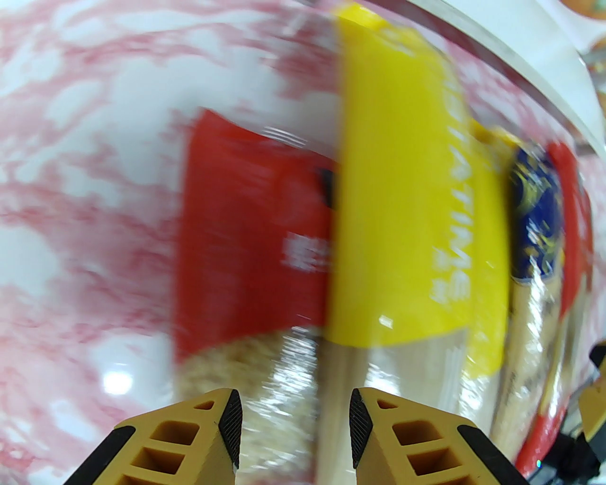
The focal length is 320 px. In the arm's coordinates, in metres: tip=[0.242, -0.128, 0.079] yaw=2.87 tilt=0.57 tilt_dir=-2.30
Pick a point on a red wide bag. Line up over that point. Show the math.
Red wide bag: at (251, 212)
Going straight down, the gripper lands at: (256, 363)
Error right in the image ≈ -0.002 m
Error up in the image ≈ 0.059 m
Image right, in the arm's axes = (cos(yaw), sin(yaw)) = (cos(2.87), sin(2.87)) = (-0.963, 0.268)
Image up, in the arm's axes = (-sin(yaw), cos(yaw)) = (-0.268, -0.963)
Move = error right · image right + error up · image up = -0.002 · (-0.963, 0.268) + 0.059 · (-0.268, -0.963) = (-0.014, -0.057) m
New position = tip + move = (0.242, -0.128) + (-0.014, -0.057) = (0.228, -0.185) m
Distance to move = √((-0.014)² + (-0.057)²) = 0.059 m
Lined up to begin with (within 0.02 m)? 0.059 ≥ 0.02, so no
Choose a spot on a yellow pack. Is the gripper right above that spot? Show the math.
Yellow pack: at (402, 189)
Going straight down, the gripper lands at: (256, 363)
Error right in the image ≈ 0.051 m
Error up in the image ≈ 0.067 m
Image right, in the arm's axes = (cos(yaw), sin(yaw)) = (cos(2.87), sin(2.87)) = (-0.963, 0.268)
Image up, in the arm's axes = (-sin(yaw), cos(yaw)) = (-0.268, -0.963)
Move = error right · image right + error up · image up = 0.051 · (-0.963, 0.268) + 0.067 · (-0.268, -0.963) = (-0.067, -0.051) m
New position = tip + move = (0.242, -0.128) + (-0.067, -0.051) = (0.175, -0.179) m
Distance to move = √((-0.067)² + (-0.051)²) = 0.084 m
Lined up (within 0.02 m)? 0.084 ≥ 0.02, so no
